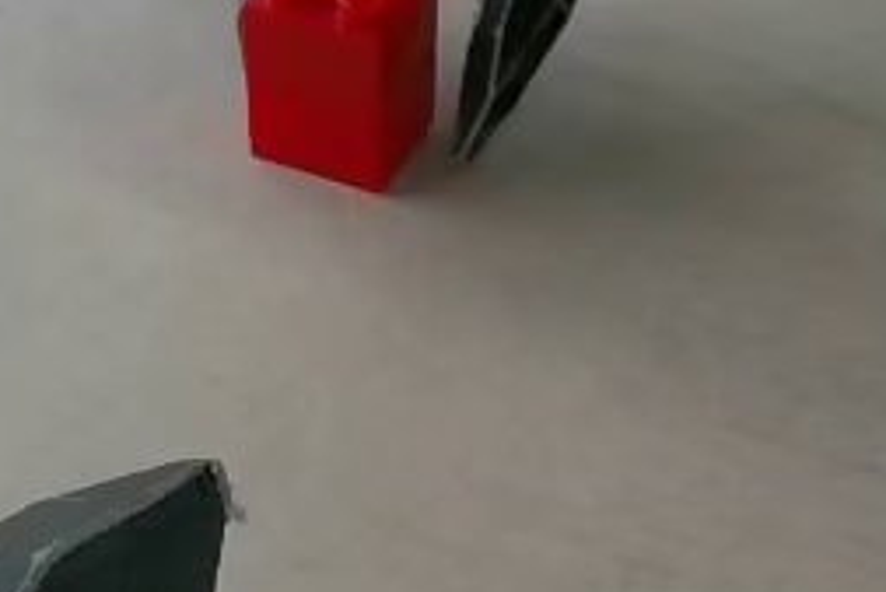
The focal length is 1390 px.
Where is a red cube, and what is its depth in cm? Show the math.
Location: (341, 29)
Endpoints: (241, 58), (434, 66)
Span in pixels = sqrt((434 - 241)^2 + (66 - 58)^2) = 193 px
Real span: about 3.9 cm
Distance = focal length * real span / span in pixels = 1390 * 3.9 / 193 = 28.1 cm
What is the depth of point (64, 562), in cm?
7.5
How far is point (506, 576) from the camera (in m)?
0.222
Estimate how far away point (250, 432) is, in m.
0.238
